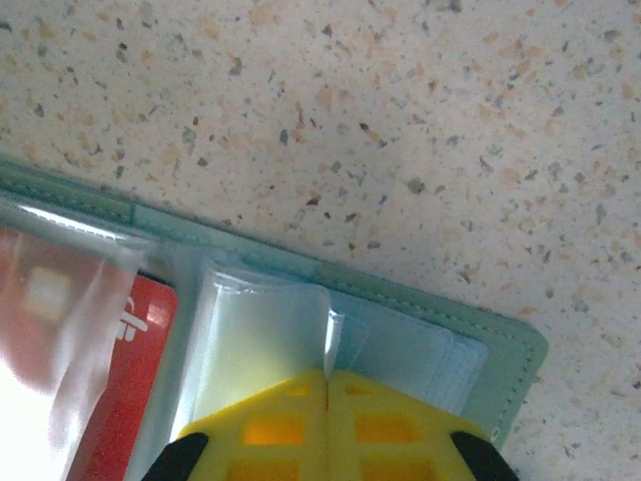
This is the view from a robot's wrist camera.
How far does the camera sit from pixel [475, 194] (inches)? approximately 3.4in
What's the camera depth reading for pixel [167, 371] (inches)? approximately 3.6in
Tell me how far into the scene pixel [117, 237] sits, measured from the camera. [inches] approximately 3.4in
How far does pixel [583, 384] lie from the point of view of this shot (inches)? approximately 3.9in
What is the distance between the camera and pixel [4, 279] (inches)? approximately 3.3in
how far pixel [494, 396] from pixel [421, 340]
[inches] approximately 0.9in
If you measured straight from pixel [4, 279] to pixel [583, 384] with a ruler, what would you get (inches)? approximately 5.4in
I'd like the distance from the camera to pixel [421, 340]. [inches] approximately 3.6in
